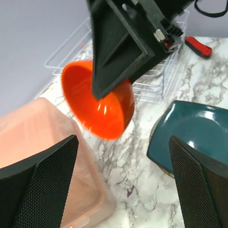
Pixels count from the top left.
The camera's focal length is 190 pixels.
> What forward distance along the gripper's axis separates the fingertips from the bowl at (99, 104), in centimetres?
9.8 cm
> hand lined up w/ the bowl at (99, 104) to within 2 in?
no
